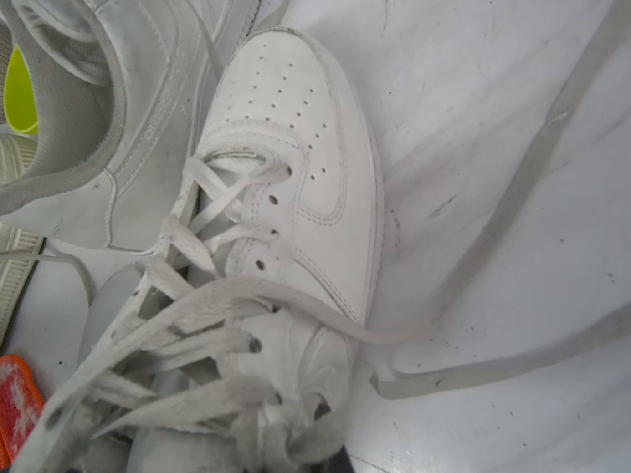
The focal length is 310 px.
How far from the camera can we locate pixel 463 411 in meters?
0.14

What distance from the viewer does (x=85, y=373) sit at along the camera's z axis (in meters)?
0.08

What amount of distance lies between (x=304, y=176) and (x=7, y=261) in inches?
13.97

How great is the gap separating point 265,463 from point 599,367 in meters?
0.14

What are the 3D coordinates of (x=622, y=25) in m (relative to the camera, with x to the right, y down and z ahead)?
(0.134, -0.085, 0.144)

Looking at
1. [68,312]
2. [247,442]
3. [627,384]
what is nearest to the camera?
[247,442]

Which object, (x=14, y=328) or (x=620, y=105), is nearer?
(x=620, y=105)

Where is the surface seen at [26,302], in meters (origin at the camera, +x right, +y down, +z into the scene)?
(-0.316, 0.068, 0.315)

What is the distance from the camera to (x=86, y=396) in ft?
0.27

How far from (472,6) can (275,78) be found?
0.379ft

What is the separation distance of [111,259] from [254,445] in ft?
0.87

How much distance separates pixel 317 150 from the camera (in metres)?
0.13

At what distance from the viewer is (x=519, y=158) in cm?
15.3

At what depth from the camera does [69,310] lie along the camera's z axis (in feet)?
0.92

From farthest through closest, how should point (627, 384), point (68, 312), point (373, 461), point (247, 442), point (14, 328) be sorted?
point (14, 328)
point (68, 312)
point (373, 461)
point (627, 384)
point (247, 442)

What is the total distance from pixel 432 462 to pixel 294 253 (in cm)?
12.1

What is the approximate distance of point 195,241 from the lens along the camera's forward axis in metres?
0.10

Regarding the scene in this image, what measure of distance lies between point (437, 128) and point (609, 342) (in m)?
0.12

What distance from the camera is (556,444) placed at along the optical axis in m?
0.13

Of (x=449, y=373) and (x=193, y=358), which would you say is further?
(x=449, y=373)

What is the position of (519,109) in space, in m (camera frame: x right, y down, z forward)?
(0.098, -0.057, 0.156)

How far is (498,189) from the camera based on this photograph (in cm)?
15.4

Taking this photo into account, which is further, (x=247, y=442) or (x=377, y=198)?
(x=377, y=198)
